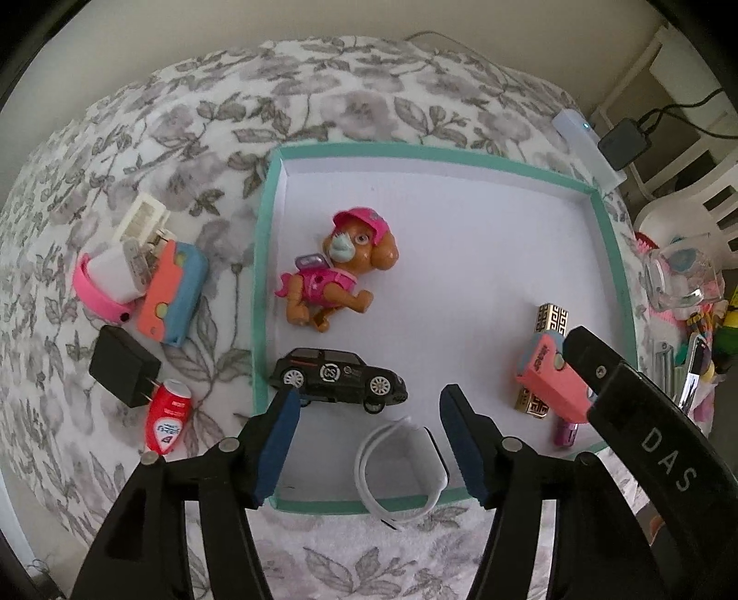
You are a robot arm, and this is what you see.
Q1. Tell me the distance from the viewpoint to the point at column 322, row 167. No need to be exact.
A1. about 7 inches

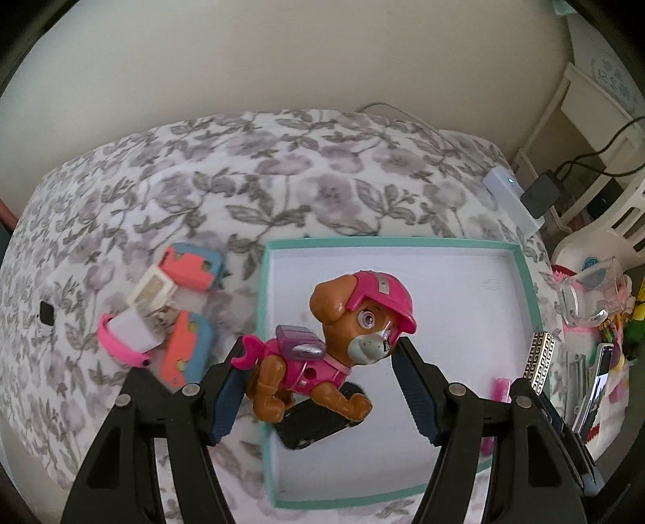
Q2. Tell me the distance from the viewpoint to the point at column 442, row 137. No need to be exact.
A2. about 13 inches

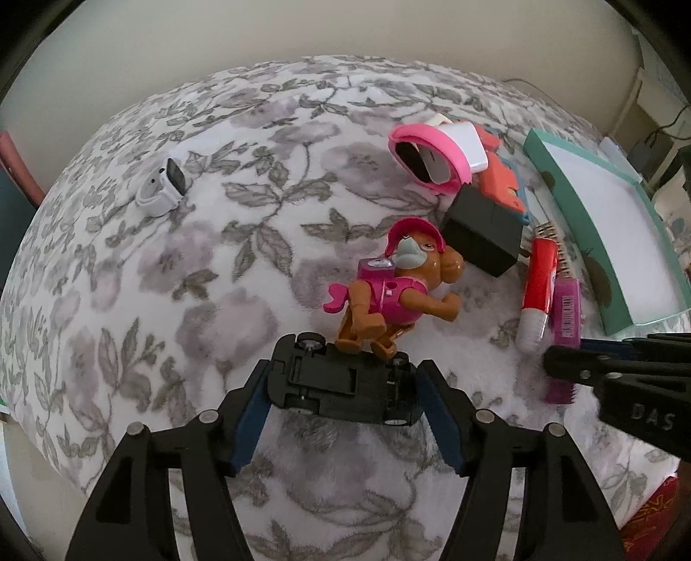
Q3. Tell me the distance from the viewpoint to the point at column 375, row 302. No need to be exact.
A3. about 4 inches

